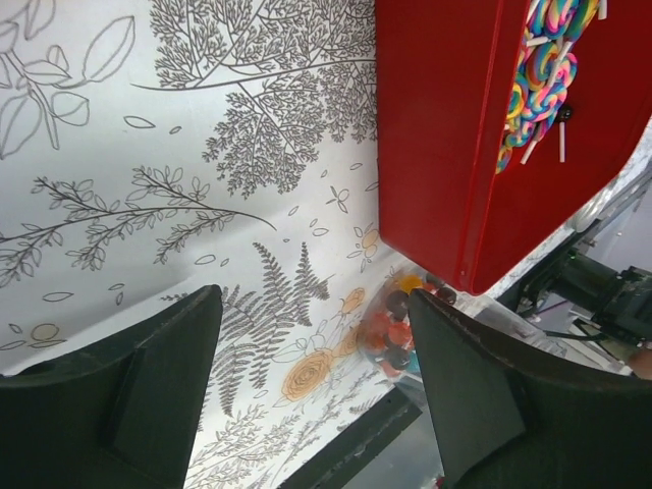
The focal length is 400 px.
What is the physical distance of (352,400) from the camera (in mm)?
322

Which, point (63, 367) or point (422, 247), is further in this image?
point (422, 247)

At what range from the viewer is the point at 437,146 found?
16.1cm

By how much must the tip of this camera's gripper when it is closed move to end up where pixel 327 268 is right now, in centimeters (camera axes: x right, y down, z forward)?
(0.6, -0.7, 6.4)

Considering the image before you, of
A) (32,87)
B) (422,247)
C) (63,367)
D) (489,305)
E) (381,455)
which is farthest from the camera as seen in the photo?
(381,455)

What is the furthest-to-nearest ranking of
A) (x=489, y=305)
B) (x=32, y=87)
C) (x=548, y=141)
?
(x=548, y=141) > (x=489, y=305) > (x=32, y=87)

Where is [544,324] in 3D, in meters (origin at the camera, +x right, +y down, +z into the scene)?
(0.382, 0.128, 0.667)

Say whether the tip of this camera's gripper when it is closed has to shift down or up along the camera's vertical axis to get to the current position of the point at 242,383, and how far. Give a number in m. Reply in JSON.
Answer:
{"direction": "down", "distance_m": 0.055}

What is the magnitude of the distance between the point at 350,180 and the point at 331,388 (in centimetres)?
16.4

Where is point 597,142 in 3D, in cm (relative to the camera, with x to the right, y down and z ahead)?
(19.0, -7.2, 26.9)

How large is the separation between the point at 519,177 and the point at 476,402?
0.724ft

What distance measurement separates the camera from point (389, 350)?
0.258 metres

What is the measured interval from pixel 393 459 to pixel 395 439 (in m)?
0.062

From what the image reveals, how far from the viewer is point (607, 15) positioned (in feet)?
0.770

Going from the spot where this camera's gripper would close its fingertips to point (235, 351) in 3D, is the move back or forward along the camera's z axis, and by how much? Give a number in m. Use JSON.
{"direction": "forward", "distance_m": 0.049}

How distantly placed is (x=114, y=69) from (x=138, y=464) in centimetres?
9.9

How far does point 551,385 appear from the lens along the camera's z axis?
0.061 meters

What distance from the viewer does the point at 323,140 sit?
168mm

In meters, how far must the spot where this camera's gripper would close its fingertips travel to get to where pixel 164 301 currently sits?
0.059

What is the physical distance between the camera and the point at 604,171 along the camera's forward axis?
267 millimetres

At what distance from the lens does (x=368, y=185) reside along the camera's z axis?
0.202 meters

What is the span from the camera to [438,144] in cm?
16.0

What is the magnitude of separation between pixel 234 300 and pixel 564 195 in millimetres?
216

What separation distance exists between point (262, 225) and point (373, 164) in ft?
0.213

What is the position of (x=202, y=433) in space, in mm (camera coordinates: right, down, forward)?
(-63, 100, 215)

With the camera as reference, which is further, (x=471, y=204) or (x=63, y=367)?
(x=471, y=204)

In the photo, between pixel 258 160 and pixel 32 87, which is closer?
pixel 32 87
